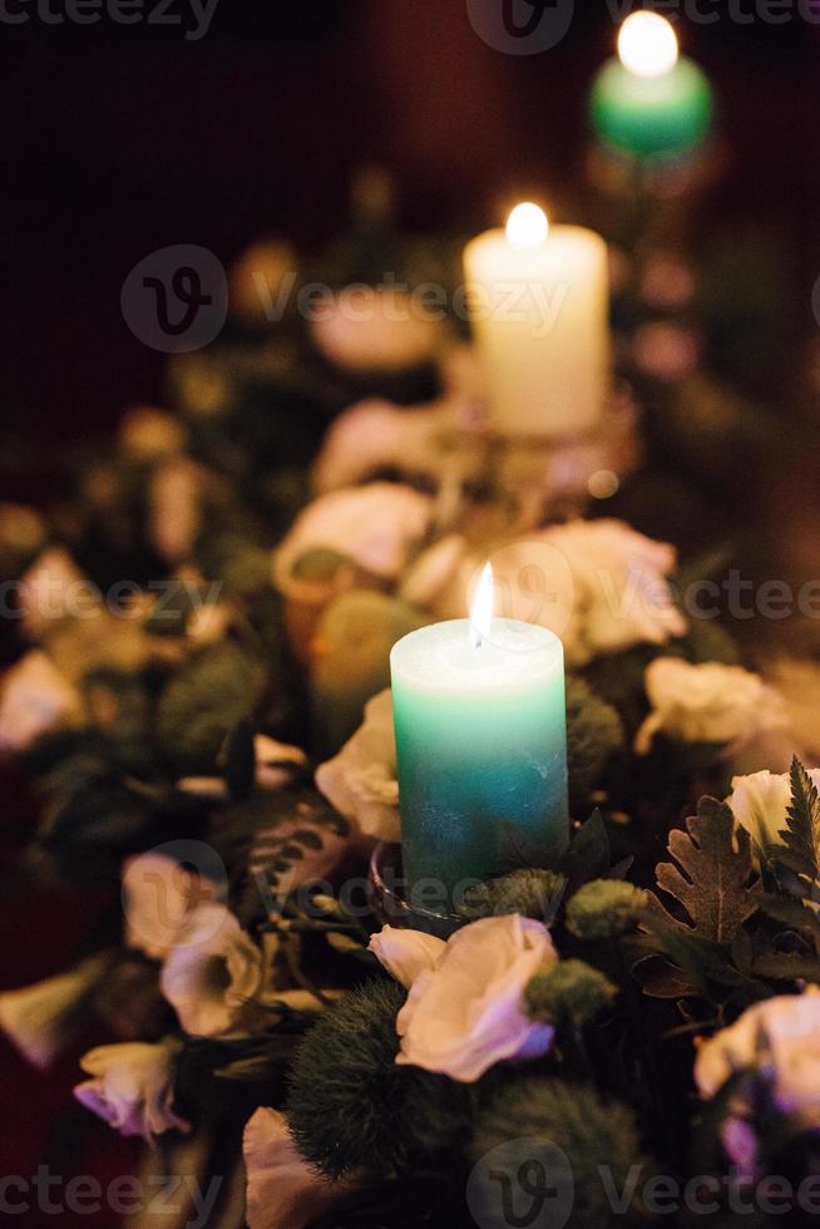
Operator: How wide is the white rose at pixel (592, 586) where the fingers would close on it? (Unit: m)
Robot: Approx. 0.093 m
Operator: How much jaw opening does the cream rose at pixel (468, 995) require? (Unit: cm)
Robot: Approx. 6.8 cm
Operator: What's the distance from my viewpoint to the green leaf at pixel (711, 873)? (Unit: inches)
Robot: Approx. 28.5 in
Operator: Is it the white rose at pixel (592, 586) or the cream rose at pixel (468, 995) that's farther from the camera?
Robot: The white rose
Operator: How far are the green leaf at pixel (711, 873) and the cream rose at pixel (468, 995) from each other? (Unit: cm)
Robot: Approx. 10.6 cm
